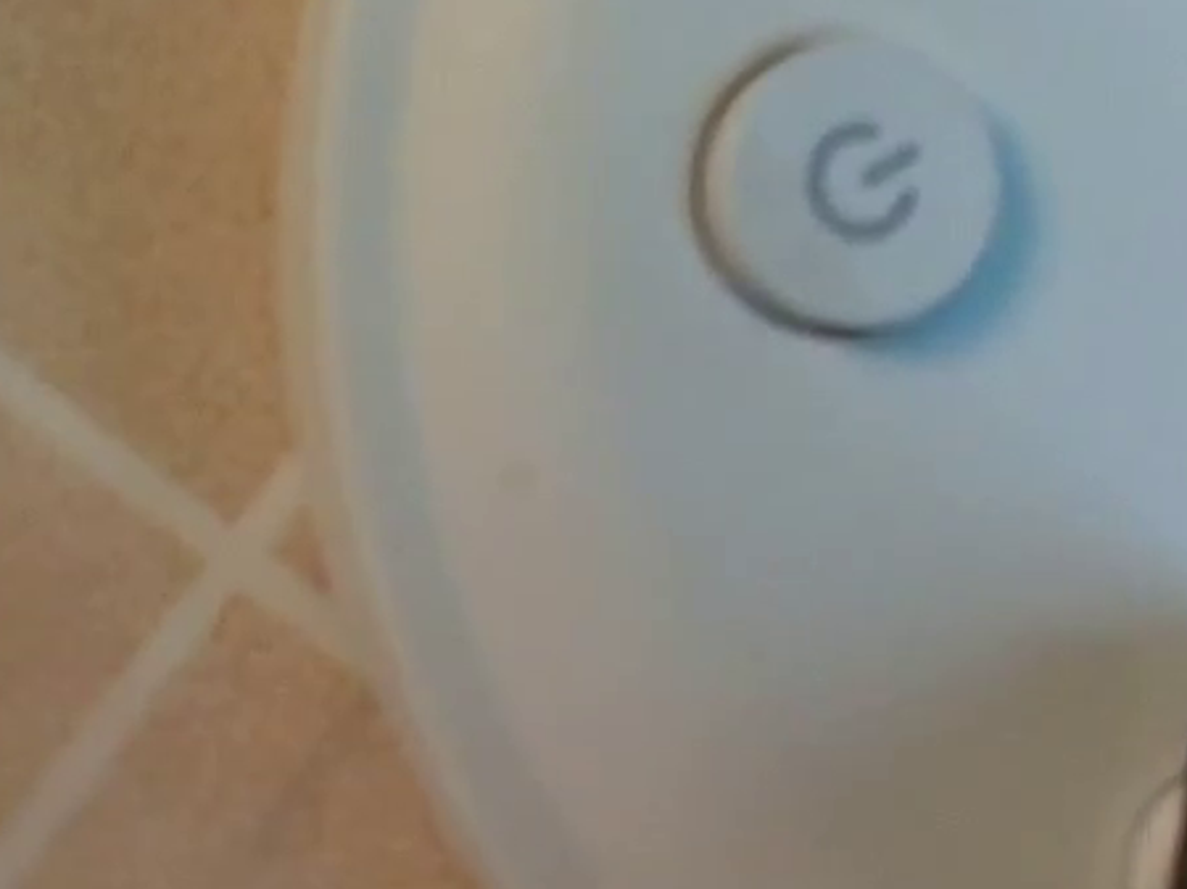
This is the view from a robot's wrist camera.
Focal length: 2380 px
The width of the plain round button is 16 mm.
